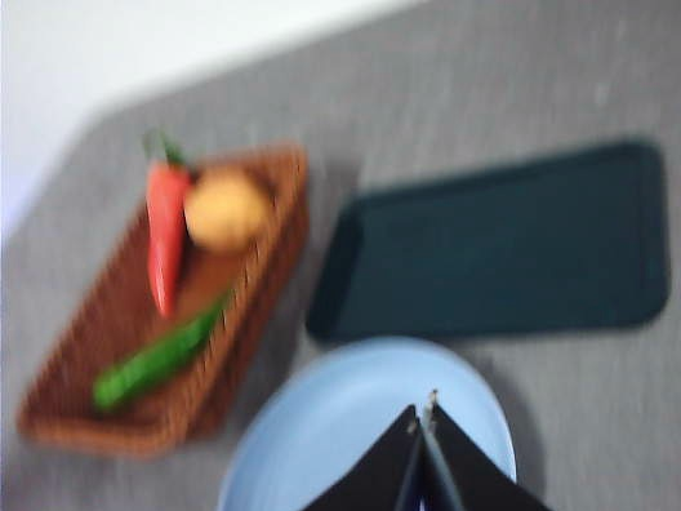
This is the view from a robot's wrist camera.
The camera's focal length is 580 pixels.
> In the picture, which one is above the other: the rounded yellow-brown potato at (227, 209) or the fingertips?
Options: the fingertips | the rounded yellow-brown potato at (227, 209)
the rounded yellow-brown potato at (227, 209)
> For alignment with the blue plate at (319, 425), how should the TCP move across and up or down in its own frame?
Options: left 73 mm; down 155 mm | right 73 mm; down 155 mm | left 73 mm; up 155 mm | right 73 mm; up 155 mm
left 73 mm; down 155 mm
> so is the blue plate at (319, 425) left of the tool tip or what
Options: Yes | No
Yes
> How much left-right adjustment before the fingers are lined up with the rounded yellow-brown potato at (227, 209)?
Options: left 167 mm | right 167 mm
left 167 mm
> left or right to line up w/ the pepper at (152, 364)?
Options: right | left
left
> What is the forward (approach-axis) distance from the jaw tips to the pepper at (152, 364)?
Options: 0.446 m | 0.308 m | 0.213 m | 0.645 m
0.308 m
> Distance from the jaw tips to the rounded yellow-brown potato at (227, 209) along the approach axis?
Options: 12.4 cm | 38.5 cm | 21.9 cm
38.5 cm
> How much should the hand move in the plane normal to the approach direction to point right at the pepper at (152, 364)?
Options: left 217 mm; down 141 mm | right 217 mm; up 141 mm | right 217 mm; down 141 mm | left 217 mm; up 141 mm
left 217 mm; down 141 mm
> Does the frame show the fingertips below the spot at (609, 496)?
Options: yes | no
no
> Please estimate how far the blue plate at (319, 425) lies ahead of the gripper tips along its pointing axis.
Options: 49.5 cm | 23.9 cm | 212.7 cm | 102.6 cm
23.9 cm
